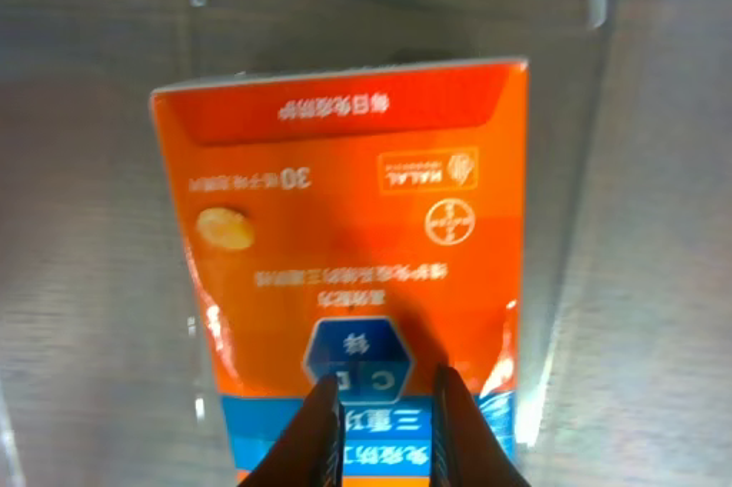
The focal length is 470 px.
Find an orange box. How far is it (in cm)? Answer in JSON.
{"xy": [348, 172], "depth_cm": 8.3}
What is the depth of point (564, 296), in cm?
13.7
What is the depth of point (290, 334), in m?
0.094
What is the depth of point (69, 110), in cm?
13.3
